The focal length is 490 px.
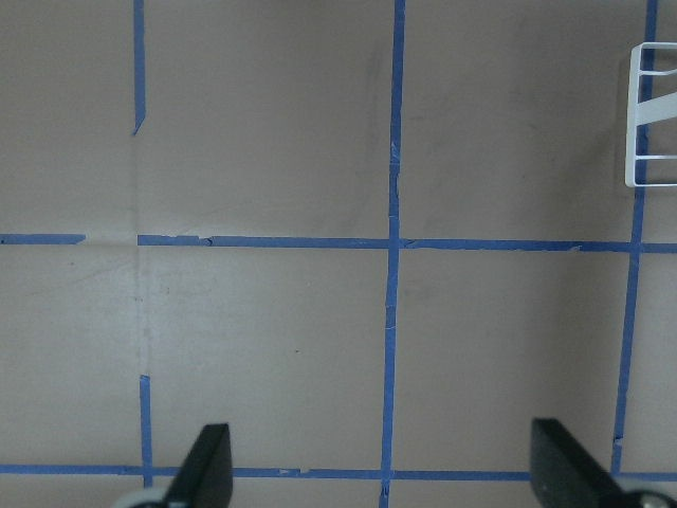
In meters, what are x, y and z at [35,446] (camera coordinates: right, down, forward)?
(-0.316, 0.199, 0.506)

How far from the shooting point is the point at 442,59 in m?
0.463

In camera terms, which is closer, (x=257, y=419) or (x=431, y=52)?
(x=431, y=52)

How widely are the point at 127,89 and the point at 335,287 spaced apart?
274 mm

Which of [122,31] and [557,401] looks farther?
[557,401]

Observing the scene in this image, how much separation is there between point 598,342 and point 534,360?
0.066 metres

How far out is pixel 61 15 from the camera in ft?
1.501

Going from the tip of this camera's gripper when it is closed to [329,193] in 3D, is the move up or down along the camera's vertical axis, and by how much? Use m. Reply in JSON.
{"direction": "up", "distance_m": 0.117}

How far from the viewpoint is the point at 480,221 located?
481 mm

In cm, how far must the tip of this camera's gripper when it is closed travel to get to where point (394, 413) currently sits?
36.1

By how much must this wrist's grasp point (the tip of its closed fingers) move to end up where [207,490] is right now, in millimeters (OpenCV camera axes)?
(-45, 1, -38)

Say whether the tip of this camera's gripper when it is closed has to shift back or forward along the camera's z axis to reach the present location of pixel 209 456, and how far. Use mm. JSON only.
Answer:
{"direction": "back", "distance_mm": 35}

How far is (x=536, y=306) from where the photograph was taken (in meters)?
0.490

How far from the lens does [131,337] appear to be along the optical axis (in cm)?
49.3

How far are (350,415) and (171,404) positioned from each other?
0.182 m

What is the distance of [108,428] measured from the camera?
0.504 metres

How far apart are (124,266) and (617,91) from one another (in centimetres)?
50.5

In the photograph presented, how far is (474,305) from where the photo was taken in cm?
49.0

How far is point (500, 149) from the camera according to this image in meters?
0.473

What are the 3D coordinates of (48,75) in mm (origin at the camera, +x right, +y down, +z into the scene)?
(-277, -169, 464)

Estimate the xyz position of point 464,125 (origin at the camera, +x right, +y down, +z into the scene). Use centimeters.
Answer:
(11.9, -12.3, 47.0)

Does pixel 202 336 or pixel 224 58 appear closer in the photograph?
pixel 224 58

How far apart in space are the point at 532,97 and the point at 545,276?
6.82 inches

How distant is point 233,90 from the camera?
46.6 cm

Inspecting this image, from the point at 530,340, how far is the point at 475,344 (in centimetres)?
5.5
